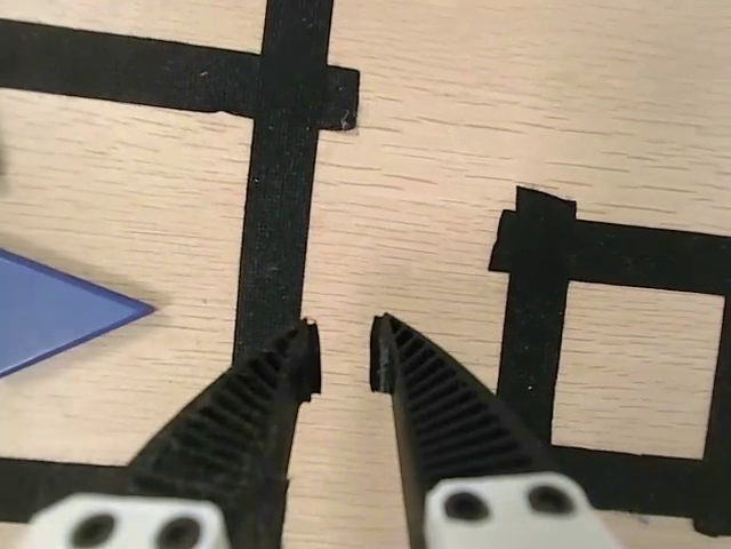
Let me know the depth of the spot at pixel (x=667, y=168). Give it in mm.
It's roughly 159 millimetres from the lens.
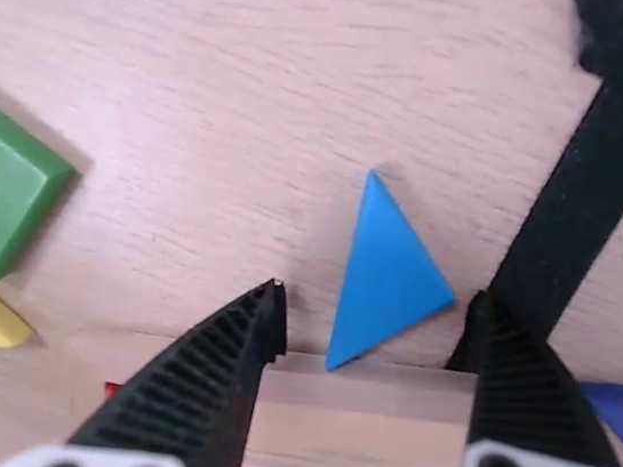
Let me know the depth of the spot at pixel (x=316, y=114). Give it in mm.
It's roughly 112 millimetres from the lens.
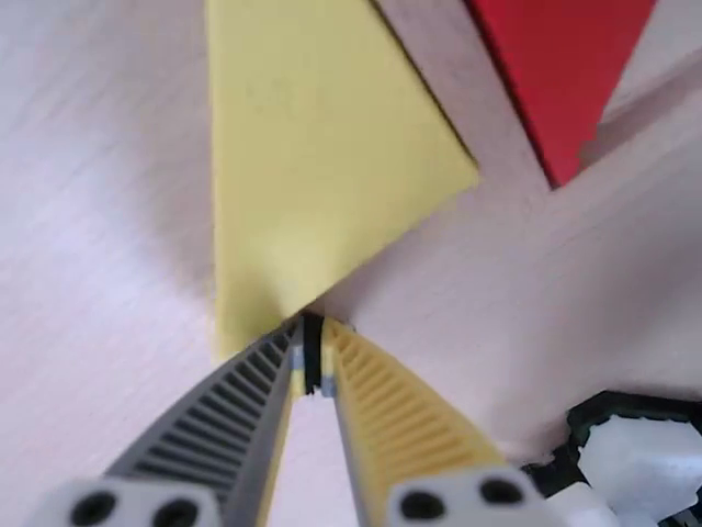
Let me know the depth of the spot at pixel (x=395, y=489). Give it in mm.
It's roughly 72 millimetres from the lens.
